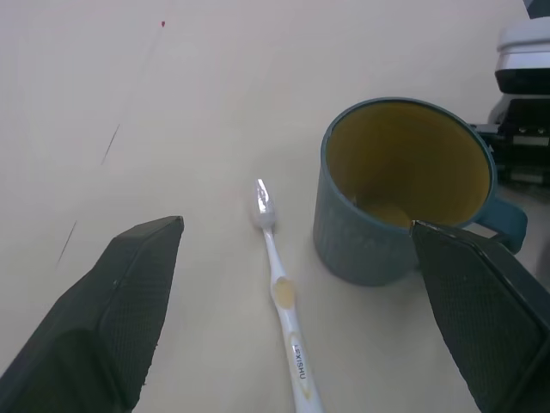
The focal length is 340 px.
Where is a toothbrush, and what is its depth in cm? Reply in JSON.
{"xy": [284, 292], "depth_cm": 22.2}
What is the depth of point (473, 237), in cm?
7.9
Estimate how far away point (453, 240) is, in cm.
7.9
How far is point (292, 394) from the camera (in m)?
0.191
